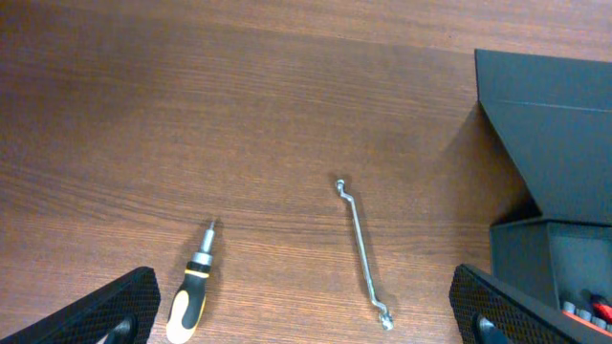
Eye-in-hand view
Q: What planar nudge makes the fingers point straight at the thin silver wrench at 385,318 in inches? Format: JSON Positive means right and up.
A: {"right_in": 3.2, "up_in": -7.9}
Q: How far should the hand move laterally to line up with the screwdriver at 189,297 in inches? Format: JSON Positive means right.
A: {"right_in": -4.4}
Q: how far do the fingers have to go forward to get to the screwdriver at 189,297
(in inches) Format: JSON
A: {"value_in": 5.6}
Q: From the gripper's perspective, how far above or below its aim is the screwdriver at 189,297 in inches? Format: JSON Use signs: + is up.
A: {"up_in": -6.6}
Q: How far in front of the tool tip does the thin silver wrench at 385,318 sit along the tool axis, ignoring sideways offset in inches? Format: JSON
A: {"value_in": 5.8}
